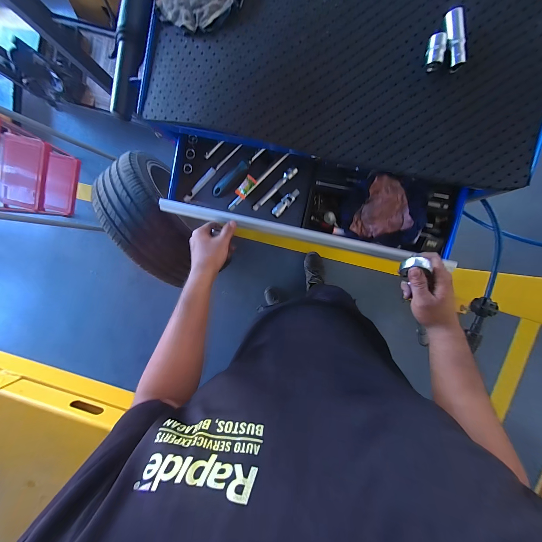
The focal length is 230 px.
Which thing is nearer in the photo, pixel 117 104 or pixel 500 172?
pixel 500 172

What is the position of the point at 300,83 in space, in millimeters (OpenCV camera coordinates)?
(50, -317, 394)

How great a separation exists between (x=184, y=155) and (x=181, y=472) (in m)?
0.533

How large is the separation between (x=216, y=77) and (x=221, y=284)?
1.084 m

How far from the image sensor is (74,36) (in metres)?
1.478

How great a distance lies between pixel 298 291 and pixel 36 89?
209.0 centimetres

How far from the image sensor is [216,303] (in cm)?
136.4

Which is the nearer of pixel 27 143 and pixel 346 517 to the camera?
pixel 346 517

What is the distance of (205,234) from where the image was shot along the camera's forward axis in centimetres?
44.7

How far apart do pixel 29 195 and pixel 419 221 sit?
155.5 cm

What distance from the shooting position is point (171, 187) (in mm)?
514

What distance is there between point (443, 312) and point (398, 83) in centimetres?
38.4

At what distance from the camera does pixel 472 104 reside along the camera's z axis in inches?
14.59

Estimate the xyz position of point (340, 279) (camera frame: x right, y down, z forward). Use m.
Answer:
(0.383, 0.047, 1.274)

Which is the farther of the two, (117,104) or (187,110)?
(117,104)

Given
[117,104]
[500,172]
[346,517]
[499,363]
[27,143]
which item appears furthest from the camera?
[499,363]

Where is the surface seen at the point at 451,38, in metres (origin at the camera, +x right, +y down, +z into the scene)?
(0.279, -0.359, 0.359)

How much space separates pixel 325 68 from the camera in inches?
15.50

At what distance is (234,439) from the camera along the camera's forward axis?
0.186 m

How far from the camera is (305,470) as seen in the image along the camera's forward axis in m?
0.168

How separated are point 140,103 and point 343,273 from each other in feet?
3.596

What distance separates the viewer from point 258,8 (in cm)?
38.9

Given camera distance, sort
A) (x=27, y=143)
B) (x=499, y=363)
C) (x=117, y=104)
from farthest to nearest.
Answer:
(x=499, y=363)
(x=27, y=143)
(x=117, y=104)
